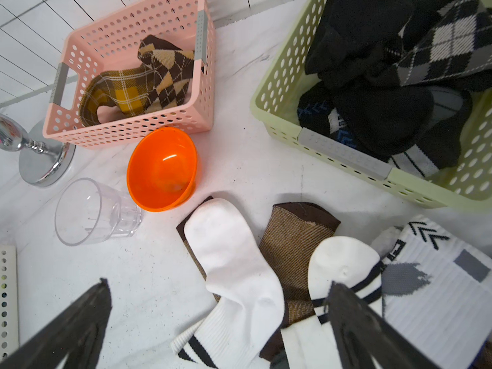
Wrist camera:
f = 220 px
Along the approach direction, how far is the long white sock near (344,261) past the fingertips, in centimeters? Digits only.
9.8
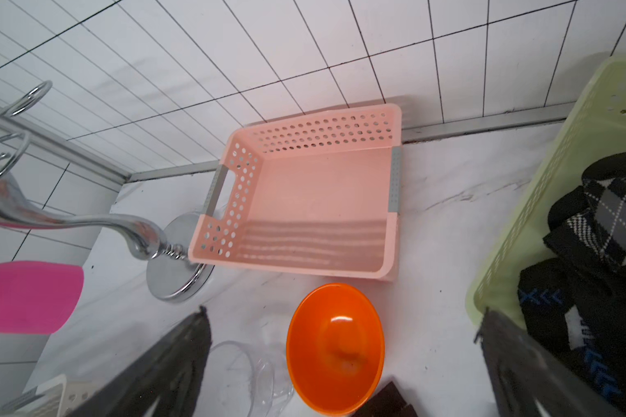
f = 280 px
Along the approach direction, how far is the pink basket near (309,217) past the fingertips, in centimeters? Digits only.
29.6
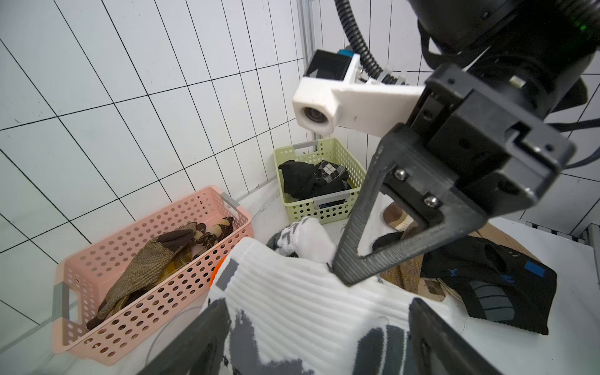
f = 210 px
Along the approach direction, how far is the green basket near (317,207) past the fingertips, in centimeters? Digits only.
34.0
